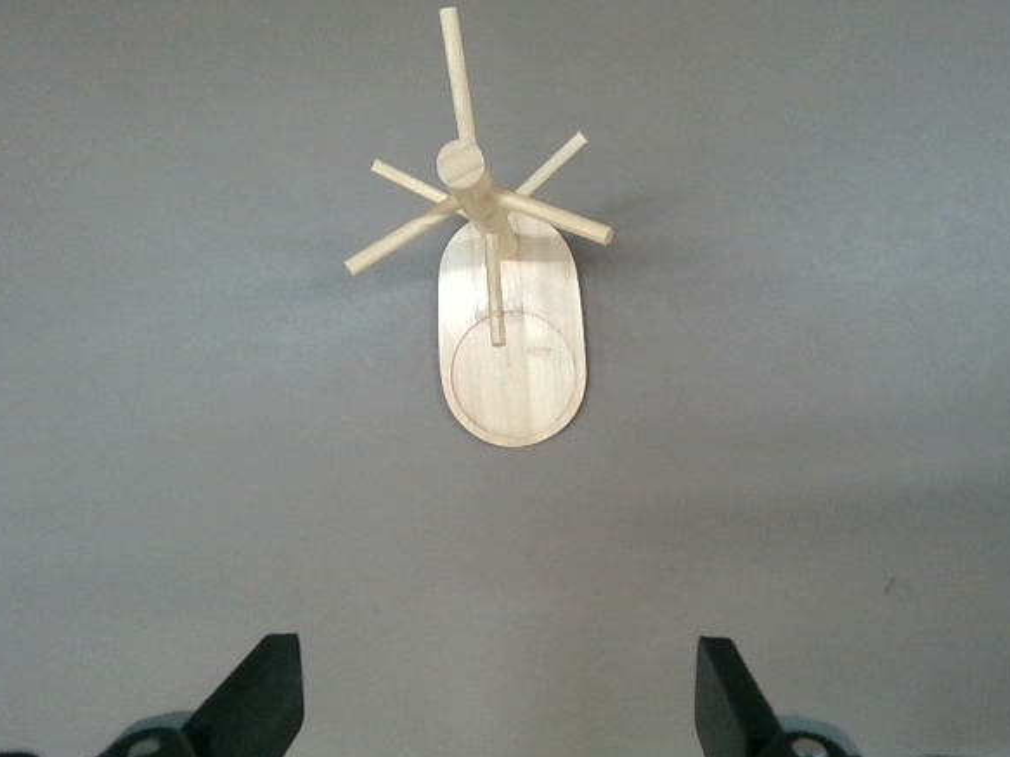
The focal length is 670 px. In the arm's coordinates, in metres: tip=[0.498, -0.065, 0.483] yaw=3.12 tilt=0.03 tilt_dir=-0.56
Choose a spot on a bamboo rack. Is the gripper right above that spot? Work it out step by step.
Bamboo rack: pixel (498, 279)
Where the gripper would land: (546, 451)
Error right in the image: about -0.028 m
Error up in the image: about 0.142 m
Image right, in the arm's axes = (cos(yaw), sin(yaw)) = (cos(3.12), sin(3.12)) = (-1.000, 0.022)
Image up, in the arm's axes = (-sin(yaw), cos(yaw)) = (-0.022, -1.000)
Move = error right * image right + error up * image up = -0.028 * (-1.000, 0.022) + 0.142 * (-0.022, -1.000) = (0.025, -0.143) m
Target = tip + move = (0.498, -0.065) + (0.025, -0.143) = (0.523, -0.208) m
Length of the move = sqrt(0.025^2 + (-0.143)^2) = 0.145 m
Lined up (within 0.02 m)? 0.145 >= 0.02, so no
